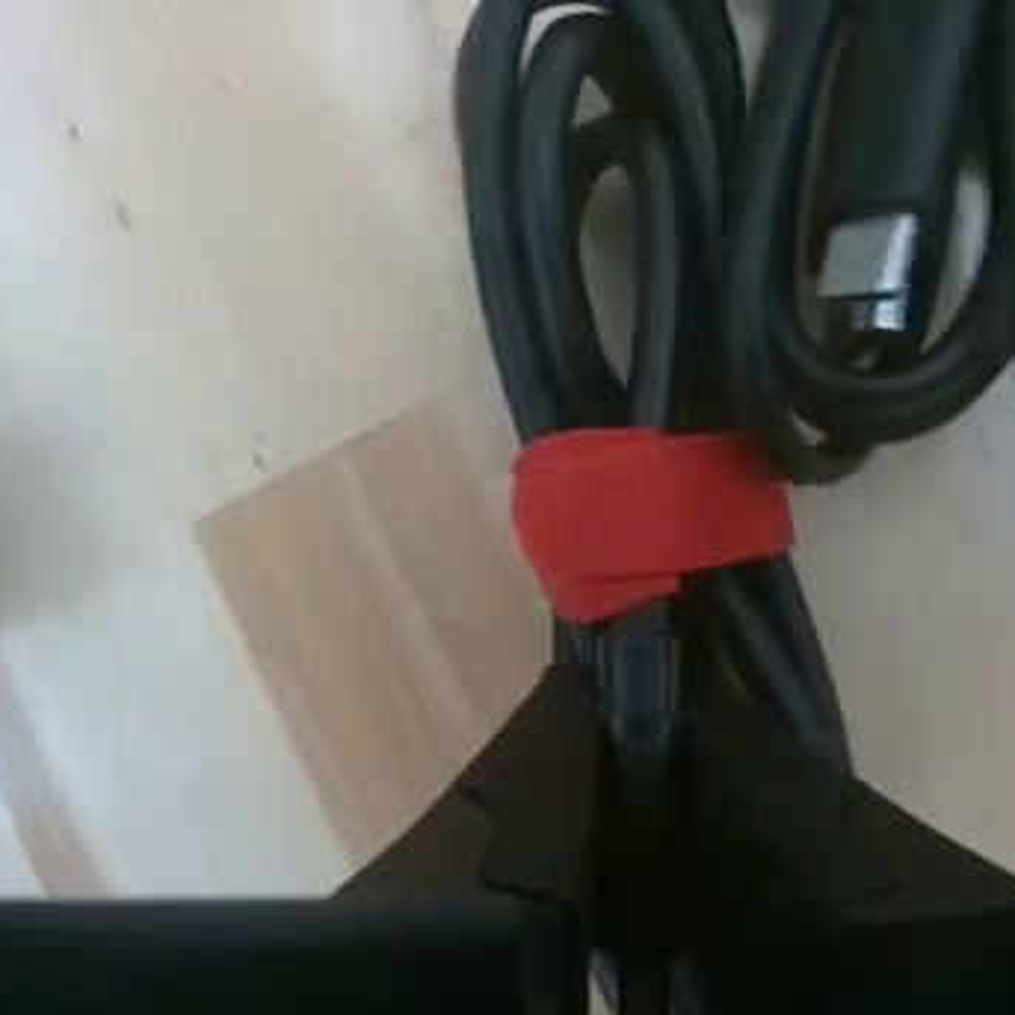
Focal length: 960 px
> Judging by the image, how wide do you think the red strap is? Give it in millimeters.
14 mm
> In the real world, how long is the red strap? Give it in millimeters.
22 mm
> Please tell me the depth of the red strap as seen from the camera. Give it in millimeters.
81 mm
